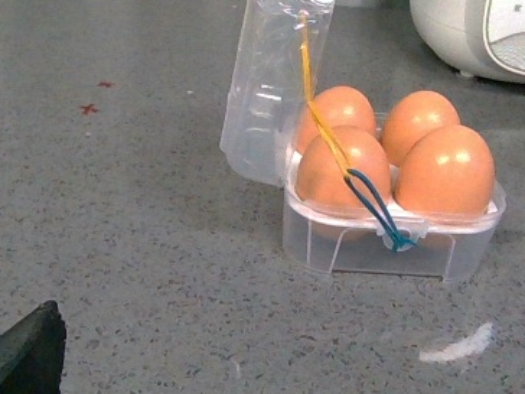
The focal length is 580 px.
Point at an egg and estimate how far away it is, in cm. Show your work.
Position in the image: (447, 168)
Opposite edges: (399, 171), (494, 168)
Apparent span = sqrt((494 - 399)^2 + (171 - 168)^2) = 95 px
True span ≈ 4.1 cm
Depth = focal length * true span / apparent span = 580 * 4.1 / 95 = 25.0 cm
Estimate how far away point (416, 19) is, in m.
0.531
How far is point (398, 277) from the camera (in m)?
0.264
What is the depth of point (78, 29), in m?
0.569
